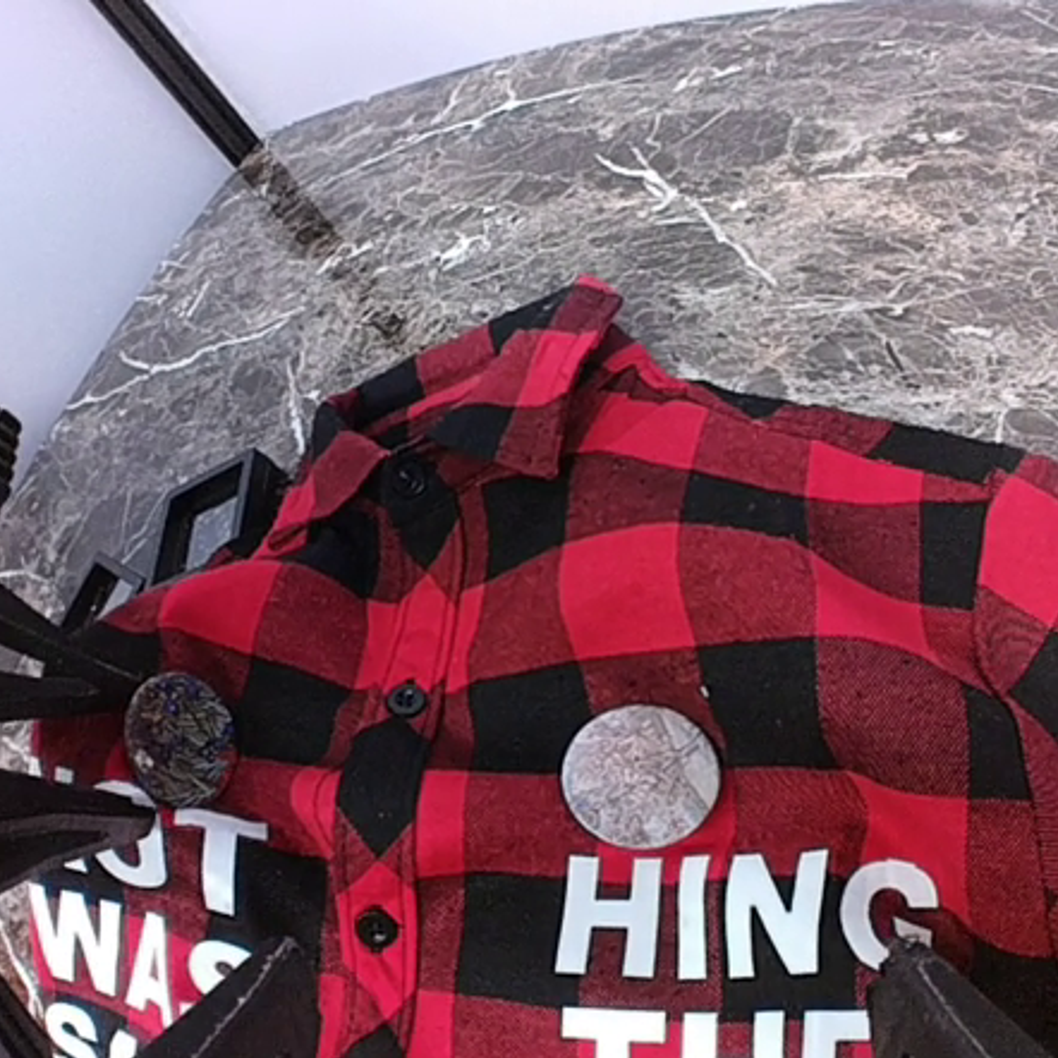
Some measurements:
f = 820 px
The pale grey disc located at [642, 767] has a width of 4 cm.
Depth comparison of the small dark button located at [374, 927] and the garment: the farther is the small dark button.
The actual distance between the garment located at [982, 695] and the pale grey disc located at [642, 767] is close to 9 cm.
